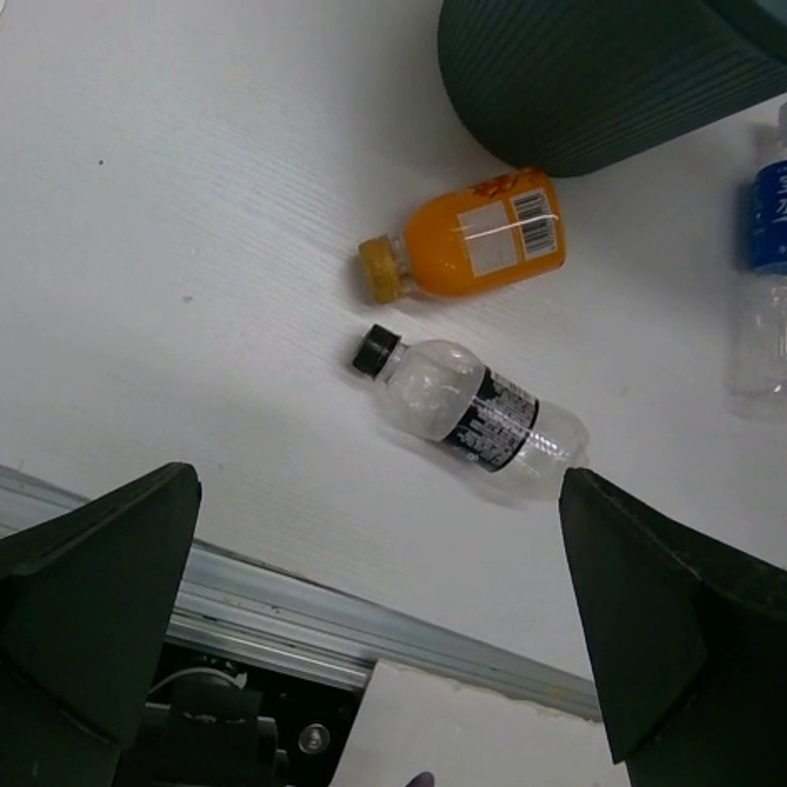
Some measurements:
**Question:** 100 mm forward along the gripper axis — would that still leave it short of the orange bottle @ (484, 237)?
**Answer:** yes

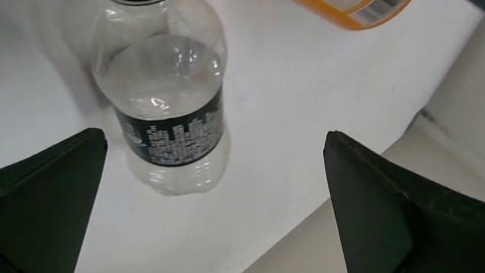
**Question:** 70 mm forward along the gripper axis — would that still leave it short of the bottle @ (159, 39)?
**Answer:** no

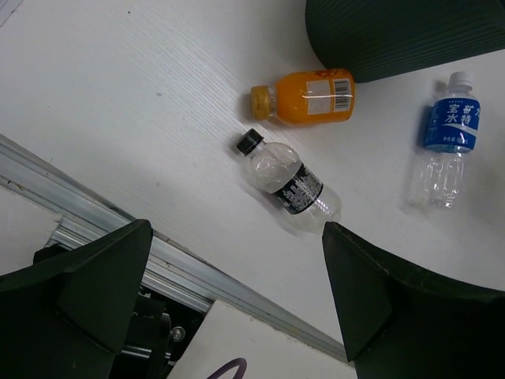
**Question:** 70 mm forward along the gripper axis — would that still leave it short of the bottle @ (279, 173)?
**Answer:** yes

